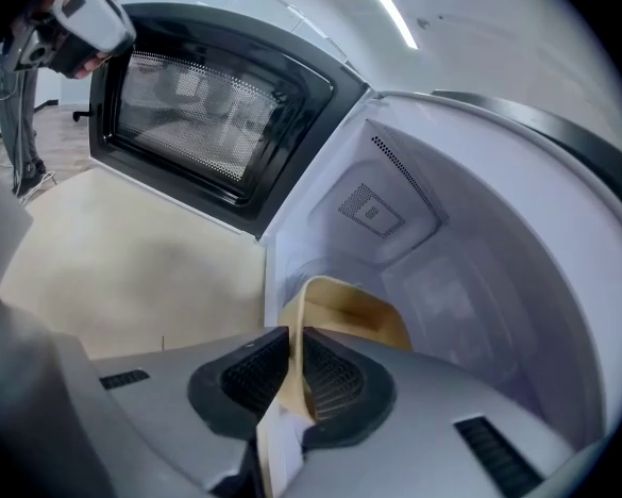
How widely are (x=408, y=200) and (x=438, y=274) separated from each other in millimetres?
152

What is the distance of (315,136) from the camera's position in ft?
0.482

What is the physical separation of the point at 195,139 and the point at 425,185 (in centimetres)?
29.9

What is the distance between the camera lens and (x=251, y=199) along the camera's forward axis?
0.199m

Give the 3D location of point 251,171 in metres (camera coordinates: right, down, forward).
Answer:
(-0.073, -0.097, 0.182)

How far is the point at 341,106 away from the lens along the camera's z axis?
0.125 m

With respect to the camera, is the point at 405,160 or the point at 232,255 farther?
the point at 232,255

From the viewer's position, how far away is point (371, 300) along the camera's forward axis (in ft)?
0.558

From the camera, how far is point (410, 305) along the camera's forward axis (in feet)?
0.925

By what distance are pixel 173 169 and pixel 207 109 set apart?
0.308ft

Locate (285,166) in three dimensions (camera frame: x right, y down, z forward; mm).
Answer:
(-28, -94, 171)

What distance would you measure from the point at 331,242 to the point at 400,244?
15.3 cm

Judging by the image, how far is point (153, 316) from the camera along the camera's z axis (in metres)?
0.118

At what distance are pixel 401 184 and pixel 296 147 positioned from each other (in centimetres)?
14.3

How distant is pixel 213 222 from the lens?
217 mm

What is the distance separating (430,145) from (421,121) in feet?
0.072

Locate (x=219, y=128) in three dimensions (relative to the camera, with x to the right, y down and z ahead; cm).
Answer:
(-10.3, -14.1, 14.3)

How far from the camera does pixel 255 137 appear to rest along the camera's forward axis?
0.509 ft

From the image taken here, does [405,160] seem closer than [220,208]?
Yes

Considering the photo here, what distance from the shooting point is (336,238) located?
0.274 metres
